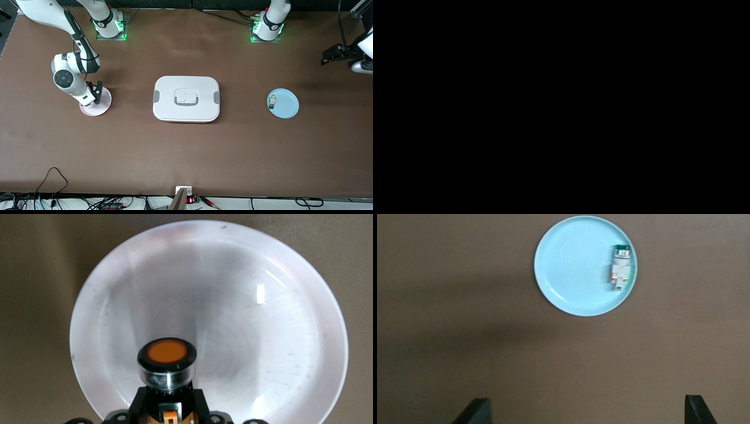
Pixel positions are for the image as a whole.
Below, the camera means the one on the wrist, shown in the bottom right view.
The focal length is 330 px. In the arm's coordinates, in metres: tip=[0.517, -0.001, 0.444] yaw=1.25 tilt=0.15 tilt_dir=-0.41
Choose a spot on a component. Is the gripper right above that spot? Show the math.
Component: pixel (621, 266)
Going straight down, the gripper lands at: (608, 254)
Offset right in the image ≈ 0.022 m
Offset up in the image ≈ -0.017 m
Image right, in the arm's axes = (cos(yaw), sin(yaw)) = (cos(1.25), sin(1.25)) = (0.315, 0.949)
Image up, in the arm's axes = (-sin(yaw), cos(yaw)) = (-0.949, 0.315)
Move = offset right * image right + offset up * image up = 0.022 * (0.315, 0.949) + (-0.017) * (-0.949, 0.315) = (0.023, 0.016) m
Target = tip + move = (0.517, -0.001) + (0.023, 0.016) = (0.540, 0.015) m
Length of the move = sqrt(0.023^2 + 0.016^2) = 0.028 m
Lined up (within 0.02 m)? 0.028 >= 0.02, so no
